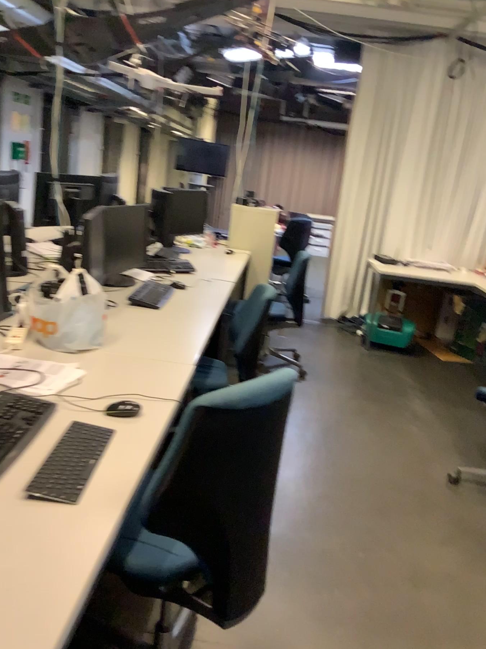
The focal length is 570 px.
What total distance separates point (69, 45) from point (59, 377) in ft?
8.38

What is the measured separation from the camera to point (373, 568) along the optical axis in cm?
223

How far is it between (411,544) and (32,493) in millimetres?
1776

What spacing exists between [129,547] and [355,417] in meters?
2.47

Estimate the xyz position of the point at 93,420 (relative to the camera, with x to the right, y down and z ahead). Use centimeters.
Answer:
(-40, 26, 155)

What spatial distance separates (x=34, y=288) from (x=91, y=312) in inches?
10.0

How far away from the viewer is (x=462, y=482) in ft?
9.71

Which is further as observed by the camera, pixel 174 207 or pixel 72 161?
pixel 174 207

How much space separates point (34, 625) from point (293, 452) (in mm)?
2302

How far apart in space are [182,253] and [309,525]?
2273 millimetres

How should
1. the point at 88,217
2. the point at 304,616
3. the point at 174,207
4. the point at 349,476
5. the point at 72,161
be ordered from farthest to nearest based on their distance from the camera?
the point at 174,207, the point at 72,161, the point at 349,476, the point at 88,217, the point at 304,616

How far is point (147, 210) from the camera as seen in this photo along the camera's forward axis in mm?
3684

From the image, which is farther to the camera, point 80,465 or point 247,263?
point 247,263

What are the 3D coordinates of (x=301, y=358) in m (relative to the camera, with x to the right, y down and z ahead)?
(0.48, 0.27, 4.66)

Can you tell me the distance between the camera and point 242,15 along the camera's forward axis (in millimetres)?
2821

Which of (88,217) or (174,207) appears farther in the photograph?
(174,207)

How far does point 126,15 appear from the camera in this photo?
10.8 feet

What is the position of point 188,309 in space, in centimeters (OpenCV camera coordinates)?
(-27, -7, 280)

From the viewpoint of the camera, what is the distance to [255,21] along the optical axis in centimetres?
280

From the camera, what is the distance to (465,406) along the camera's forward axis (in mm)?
4064

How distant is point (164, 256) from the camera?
12.0 feet

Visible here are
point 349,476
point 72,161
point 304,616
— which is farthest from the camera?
point 72,161

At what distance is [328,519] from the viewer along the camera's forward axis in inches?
98.6
